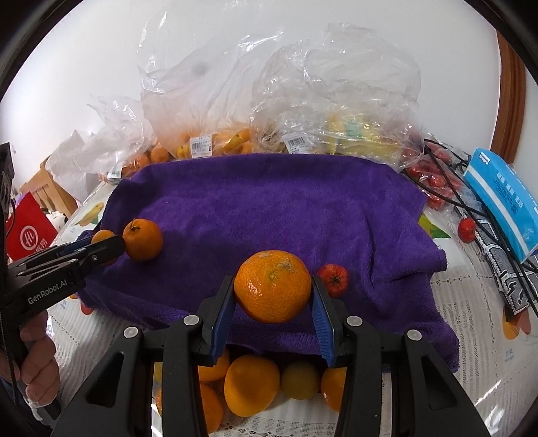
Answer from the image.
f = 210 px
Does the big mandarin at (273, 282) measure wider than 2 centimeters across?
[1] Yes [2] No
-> [1]
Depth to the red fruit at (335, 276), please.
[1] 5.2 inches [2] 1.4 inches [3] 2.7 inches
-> [1]
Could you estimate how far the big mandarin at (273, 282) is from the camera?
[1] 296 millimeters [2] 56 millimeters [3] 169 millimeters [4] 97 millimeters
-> [4]
